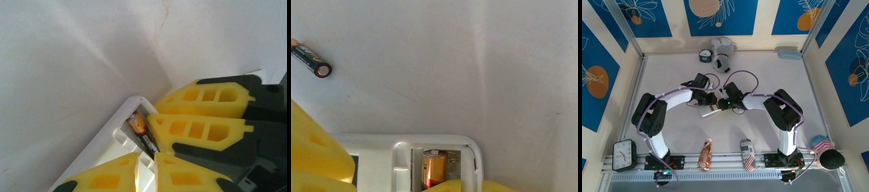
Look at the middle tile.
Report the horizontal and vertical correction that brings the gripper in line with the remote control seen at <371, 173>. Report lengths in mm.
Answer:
Left by 42 mm; up by 6 mm
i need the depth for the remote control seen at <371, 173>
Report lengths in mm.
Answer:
Roughly 94 mm
